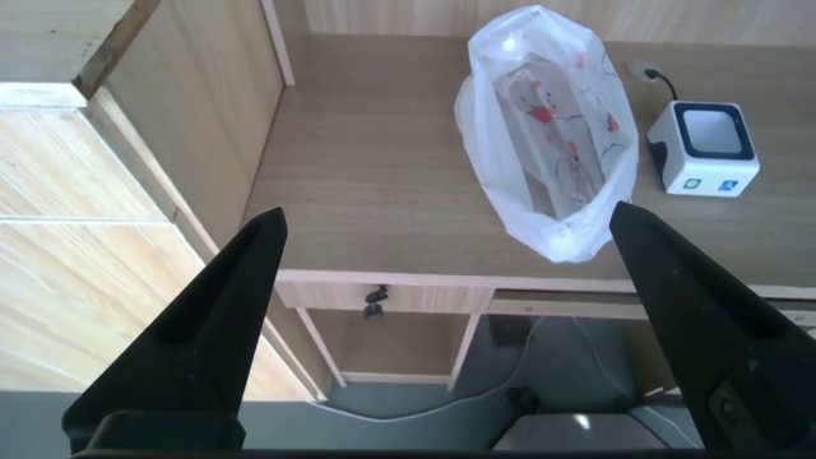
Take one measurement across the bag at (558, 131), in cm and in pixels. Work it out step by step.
Real span ≈ 19.1 cm
Edge pixels: (471, 165), (629, 105)
Apparent span = √((629 - 471)² + (165 - 105)²) = 169 px
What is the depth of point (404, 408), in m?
1.072
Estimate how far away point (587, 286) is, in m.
0.487
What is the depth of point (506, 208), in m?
0.423
